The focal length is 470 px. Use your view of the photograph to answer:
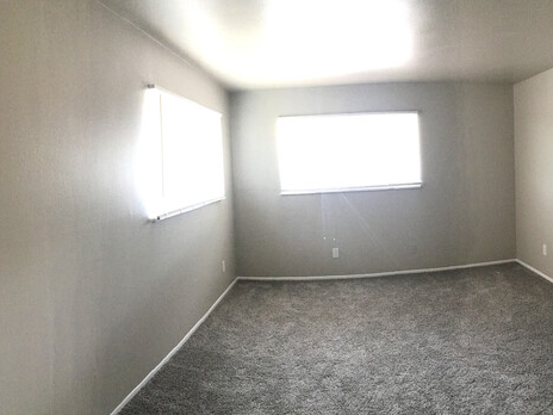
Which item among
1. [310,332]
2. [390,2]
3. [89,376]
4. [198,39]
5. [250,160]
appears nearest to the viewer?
[89,376]

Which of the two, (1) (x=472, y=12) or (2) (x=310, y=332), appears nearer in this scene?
(1) (x=472, y=12)

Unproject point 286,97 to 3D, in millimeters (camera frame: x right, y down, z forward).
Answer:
(111, -1270, 5436)

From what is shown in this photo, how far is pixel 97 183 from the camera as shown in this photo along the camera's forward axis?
234cm

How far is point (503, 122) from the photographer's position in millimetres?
5731

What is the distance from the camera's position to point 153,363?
9.77 ft

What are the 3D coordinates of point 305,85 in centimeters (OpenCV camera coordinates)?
(32, -136, 527)

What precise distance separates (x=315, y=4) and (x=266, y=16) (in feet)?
1.02

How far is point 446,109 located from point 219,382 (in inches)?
167

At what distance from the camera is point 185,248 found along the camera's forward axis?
367 centimetres

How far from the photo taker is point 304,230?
5.54 meters

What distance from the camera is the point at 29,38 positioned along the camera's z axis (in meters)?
1.81

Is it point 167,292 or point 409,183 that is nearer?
point 167,292

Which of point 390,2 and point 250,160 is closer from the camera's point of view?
point 390,2

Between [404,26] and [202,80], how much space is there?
1.89m

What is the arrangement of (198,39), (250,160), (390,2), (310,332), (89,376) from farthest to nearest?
(250,160)
(310,332)
(198,39)
(390,2)
(89,376)

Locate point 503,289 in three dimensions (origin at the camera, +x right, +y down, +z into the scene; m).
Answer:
(2.25, 0.81, 4.81)

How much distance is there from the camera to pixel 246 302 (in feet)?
15.4

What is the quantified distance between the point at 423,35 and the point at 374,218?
259 cm

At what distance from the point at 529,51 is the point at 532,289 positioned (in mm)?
2253

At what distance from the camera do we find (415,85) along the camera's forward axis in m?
5.57

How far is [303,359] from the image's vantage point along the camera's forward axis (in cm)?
324

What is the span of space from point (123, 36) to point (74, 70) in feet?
1.99
